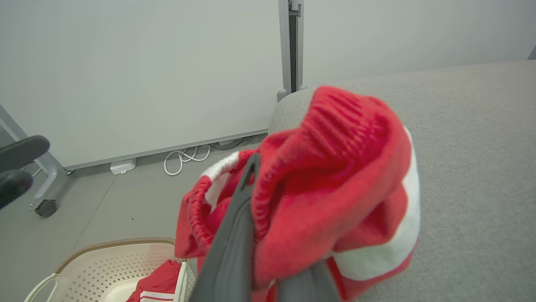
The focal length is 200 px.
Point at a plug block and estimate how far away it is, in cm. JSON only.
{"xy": [123, 166], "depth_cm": 84.5}
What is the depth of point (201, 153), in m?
0.89
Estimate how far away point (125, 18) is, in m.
0.55
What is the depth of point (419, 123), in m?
0.30
